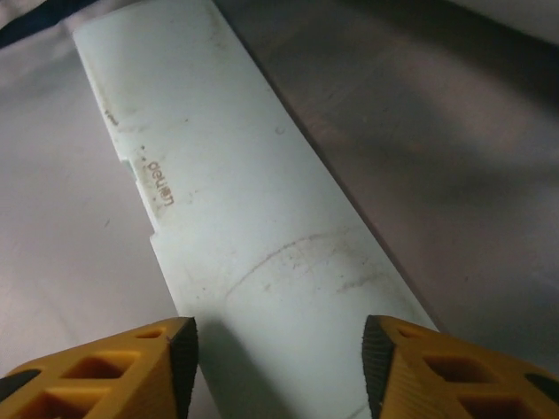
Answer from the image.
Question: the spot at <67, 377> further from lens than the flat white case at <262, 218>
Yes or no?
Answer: No.

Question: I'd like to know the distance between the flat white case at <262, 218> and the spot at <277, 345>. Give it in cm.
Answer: 3.8 cm.

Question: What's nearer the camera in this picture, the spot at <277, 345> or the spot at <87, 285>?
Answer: The spot at <277, 345>.

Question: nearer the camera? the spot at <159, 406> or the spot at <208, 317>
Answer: The spot at <159, 406>.

